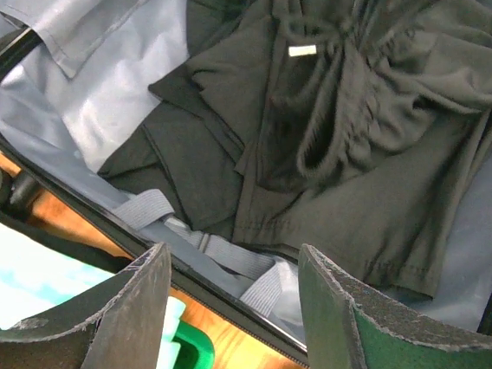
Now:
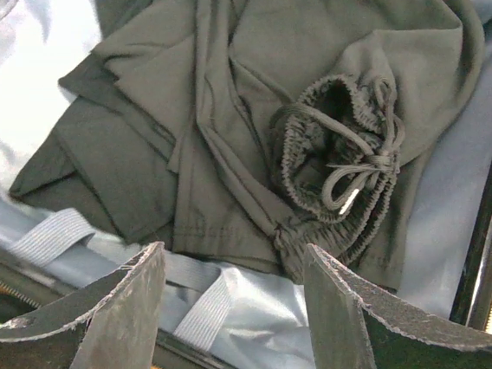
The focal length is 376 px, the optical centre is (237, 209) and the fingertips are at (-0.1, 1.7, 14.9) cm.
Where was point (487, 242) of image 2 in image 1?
out of view
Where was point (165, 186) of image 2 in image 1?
[230, 185]
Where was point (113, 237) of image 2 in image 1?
[180, 224]
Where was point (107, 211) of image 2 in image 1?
[179, 200]
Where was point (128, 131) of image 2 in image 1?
[206, 134]
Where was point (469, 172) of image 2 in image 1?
out of view
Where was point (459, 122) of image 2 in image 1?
out of view
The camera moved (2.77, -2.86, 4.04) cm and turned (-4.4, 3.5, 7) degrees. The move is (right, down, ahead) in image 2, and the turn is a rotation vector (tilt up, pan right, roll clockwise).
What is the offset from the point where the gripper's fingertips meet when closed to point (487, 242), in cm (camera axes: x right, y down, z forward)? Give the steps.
In image 1: out of view, so can't triangulate
Depth ≈ 21.9 cm
Right of the camera ≈ 14.8 cm
Down from the camera ≈ 1.9 cm
From the fingertips = (right, down, depth) - fingertips = (14.8, 1.9, 21.9) - (-0.1, 1.7, 14.9) = (14.9, 0.2, 7.0) cm
Between the fingers? no
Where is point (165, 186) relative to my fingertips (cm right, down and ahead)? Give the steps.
In image 1: (230, 185)
Lens distortion: small
Corrected for the turn = (230, 185) rotated by (4.4, -3.5, -7) degrees = (202, 158)
Parallax in x = 202 - 165 = 37 px
Pixels from centre = 202 - 237 = -35 px
Depth = (focal length · move right - pixels from centre · move ahead) / parallax = (376 · 2.77 - (-35) · 4.04) / 37 = (1041.52 - (-141.4)) / 37 = 1182.92 / 37 = 32.0 cm
Right of the camera = (x - centre x) · depth / focal length = (165 - 237) · 32.0 / 376 = -6.1 cm
Down from the camera = (y - centre y) · depth / focal length = (186 - 209) · 32.0 / 376 = -2.0 cm
From the fingertips = (right, down, depth) - fingertips = (-6.1, -2.0, 32.0) - (-0.1, 1.7, 14.9) = (-6.0, -3.7, 17.1) cm
Between the fingers? no
